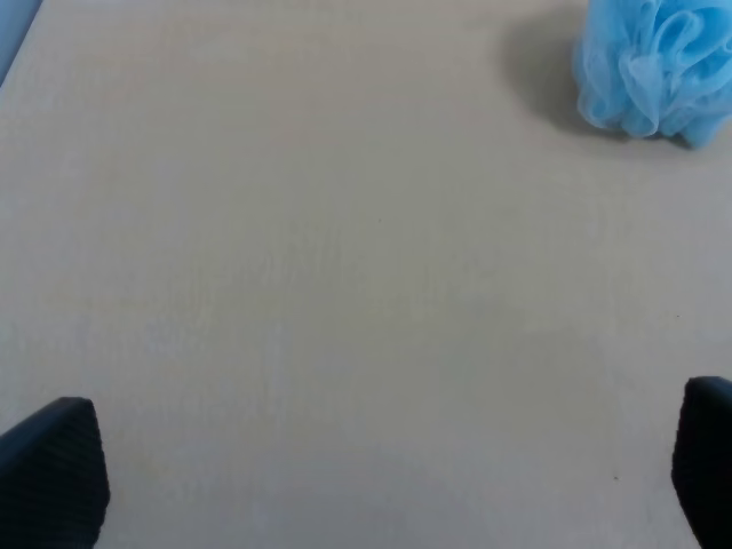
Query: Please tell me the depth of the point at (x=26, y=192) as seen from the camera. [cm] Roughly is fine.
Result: About 44 cm.
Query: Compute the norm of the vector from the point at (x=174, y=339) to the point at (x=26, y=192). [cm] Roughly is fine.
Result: About 15 cm.
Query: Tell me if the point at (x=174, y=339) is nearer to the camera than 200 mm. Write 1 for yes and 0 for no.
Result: 0
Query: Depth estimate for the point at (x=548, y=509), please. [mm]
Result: About 357 mm.
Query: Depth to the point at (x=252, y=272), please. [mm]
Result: About 422 mm.
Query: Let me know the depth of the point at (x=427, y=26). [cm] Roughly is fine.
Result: About 55 cm.
